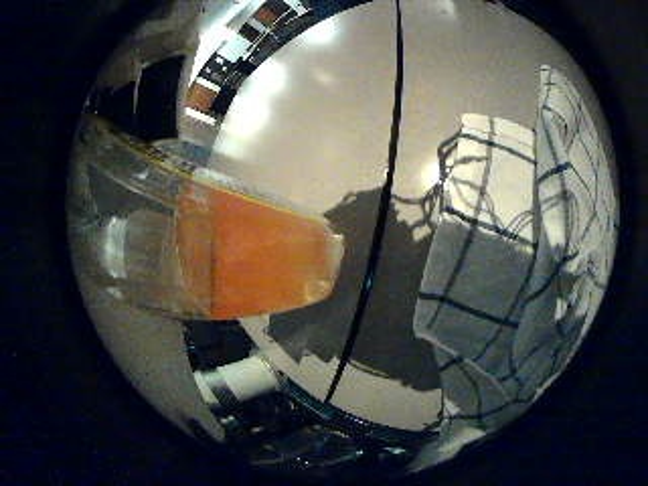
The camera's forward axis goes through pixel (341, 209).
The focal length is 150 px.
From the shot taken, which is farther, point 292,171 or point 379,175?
point 292,171

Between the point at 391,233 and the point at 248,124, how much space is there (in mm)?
424

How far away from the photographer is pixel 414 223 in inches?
4.03

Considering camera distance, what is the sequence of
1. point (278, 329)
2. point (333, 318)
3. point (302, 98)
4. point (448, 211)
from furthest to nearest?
point (302, 98) > point (278, 329) > point (333, 318) > point (448, 211)

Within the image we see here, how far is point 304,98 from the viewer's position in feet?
0.69

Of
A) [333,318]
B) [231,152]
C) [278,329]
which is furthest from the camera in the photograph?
[231,152]

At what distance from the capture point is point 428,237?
0.10m

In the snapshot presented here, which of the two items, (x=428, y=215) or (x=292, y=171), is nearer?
(x=428, y=215)

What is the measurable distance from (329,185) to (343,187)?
0.02 meters

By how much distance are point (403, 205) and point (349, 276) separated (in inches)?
2.75

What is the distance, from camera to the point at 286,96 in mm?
248

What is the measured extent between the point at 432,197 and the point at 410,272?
5.4 cm

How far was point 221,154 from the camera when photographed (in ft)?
1.40

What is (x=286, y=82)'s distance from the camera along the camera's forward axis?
0.27 m

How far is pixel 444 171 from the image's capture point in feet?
0.32

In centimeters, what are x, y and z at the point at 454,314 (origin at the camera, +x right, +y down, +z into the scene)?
(7.2, 7.4, 7.3)

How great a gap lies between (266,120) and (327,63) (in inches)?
6.29

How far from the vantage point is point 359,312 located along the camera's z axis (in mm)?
109

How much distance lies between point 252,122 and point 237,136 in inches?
3.35

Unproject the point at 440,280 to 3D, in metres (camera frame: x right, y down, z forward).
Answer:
(0.060, 0.049, 0.082)

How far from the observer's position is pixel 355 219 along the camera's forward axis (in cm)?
12.4

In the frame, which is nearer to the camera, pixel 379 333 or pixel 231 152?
pixel 379 333

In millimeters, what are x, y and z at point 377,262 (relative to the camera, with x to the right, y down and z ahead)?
(24, 44, 110)
